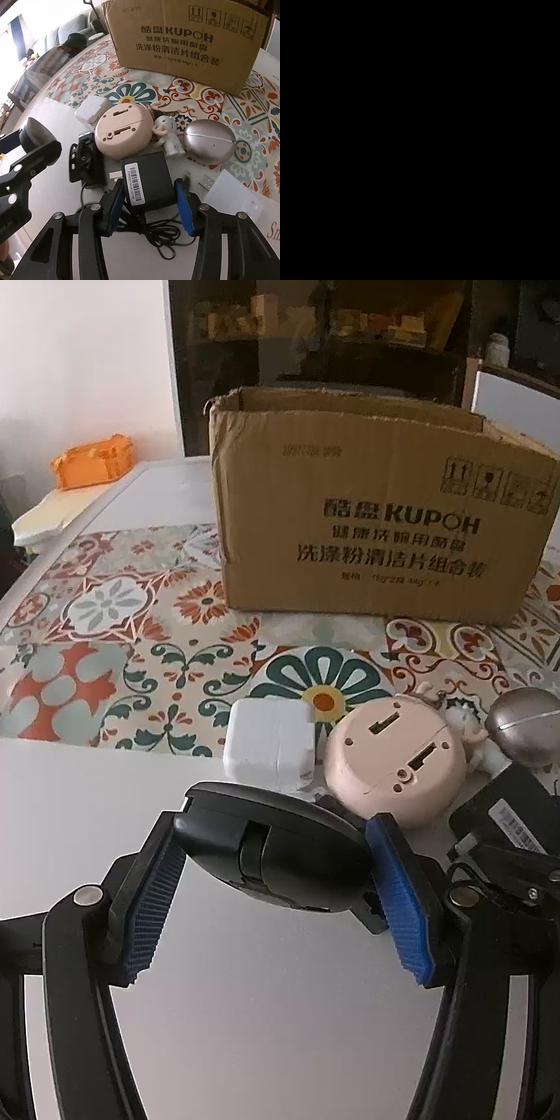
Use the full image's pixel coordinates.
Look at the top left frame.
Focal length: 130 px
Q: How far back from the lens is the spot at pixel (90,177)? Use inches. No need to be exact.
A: 5
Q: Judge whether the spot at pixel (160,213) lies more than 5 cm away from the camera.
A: Yes
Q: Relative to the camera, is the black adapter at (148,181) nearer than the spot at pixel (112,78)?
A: Yes
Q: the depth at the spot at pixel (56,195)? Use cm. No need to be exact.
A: 15
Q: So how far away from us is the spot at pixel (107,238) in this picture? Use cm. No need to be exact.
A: 12
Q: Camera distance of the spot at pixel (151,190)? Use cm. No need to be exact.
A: 10
